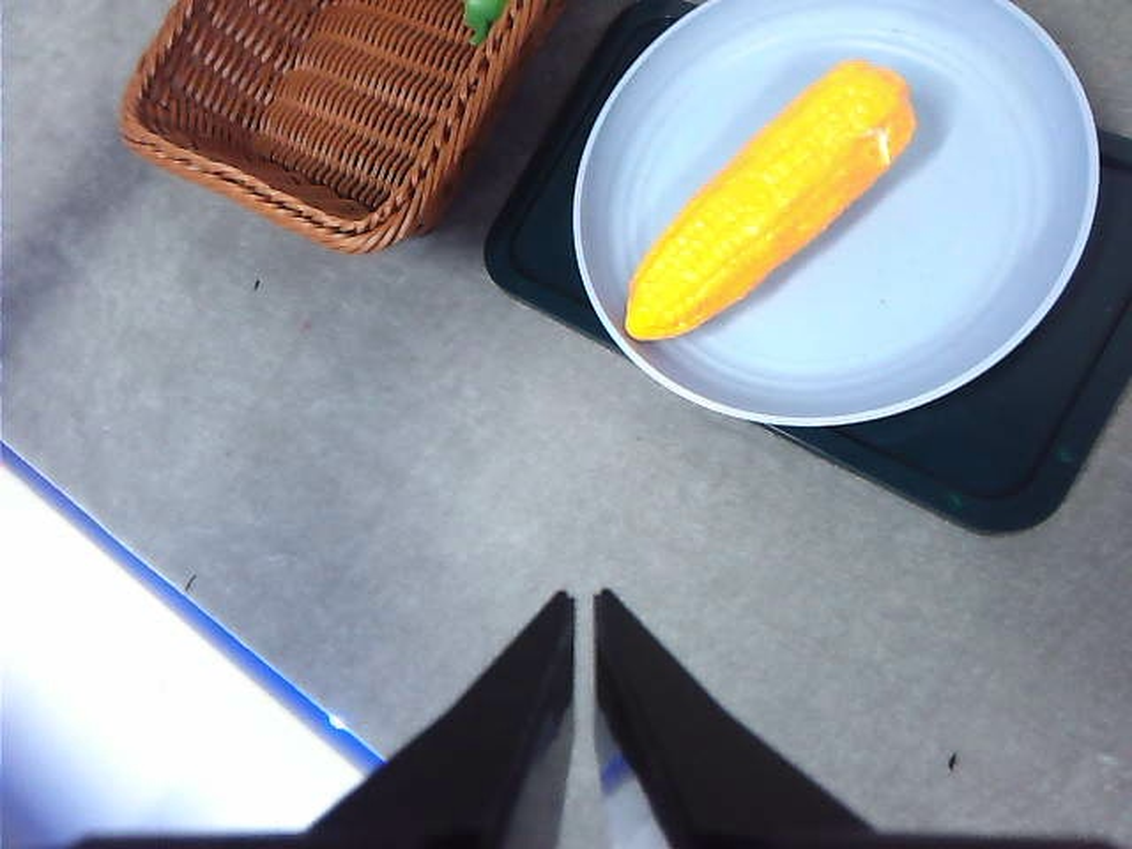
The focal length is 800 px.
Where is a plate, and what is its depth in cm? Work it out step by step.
Position in the image: (925, 283)
Edges: (573, 213), (1093, 213)
Apparent span = 1093 − 573 = 520 px
True span ≈ 19.8 cm
Distance from the camera = focal length × true span ÷ apparent span = 800 × 19.8 ÷ 520 = 30.5 cm
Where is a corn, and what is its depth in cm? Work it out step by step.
Position in the image: (846, 128)
Edges: (630, 333), (900, 78)
Apparent span = √((900 − 630)² + (333 − 78)²) = 371 px
True span ≈ 13.8 cm
Distance from the camera = focal length × true span ÷ apparent span = 800 × 13.8 ÷ 371 = 29.8 cm
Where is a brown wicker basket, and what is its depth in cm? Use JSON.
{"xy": [336, 115], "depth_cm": 41.8}
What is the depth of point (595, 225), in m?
0.35
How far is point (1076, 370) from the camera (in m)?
0.30
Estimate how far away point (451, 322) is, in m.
0.39
